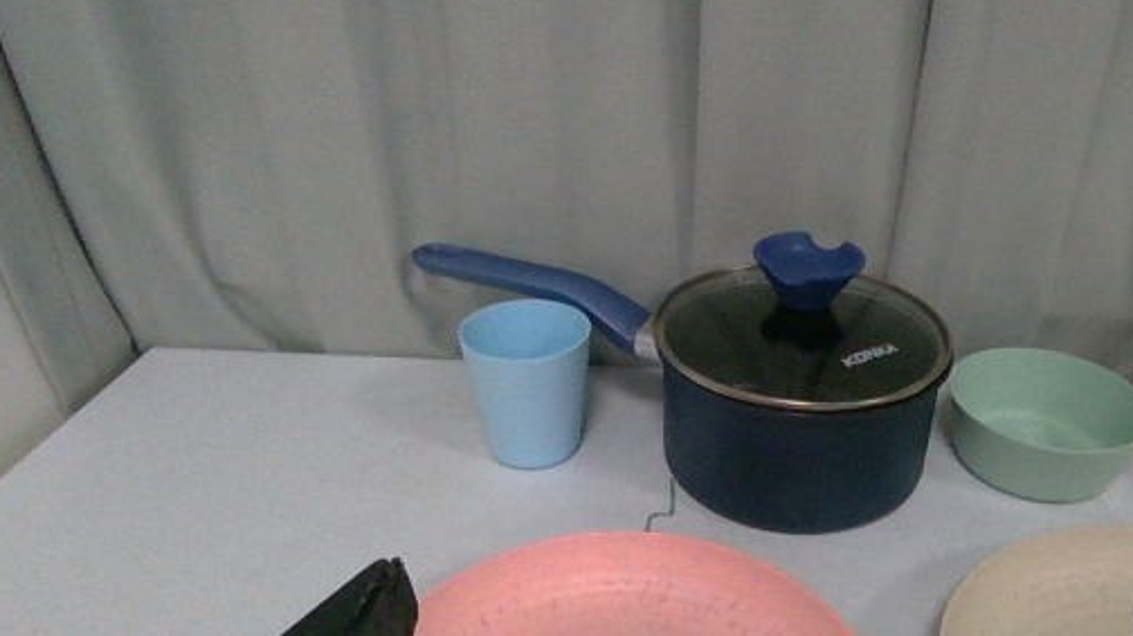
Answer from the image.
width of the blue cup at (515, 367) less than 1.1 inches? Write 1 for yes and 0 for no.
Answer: 0
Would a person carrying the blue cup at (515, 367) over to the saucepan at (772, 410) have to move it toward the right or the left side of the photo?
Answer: right
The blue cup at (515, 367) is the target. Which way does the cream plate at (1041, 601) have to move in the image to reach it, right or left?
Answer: left
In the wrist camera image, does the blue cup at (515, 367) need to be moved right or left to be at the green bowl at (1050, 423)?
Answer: right
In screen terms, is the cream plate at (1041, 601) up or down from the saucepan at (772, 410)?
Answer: down
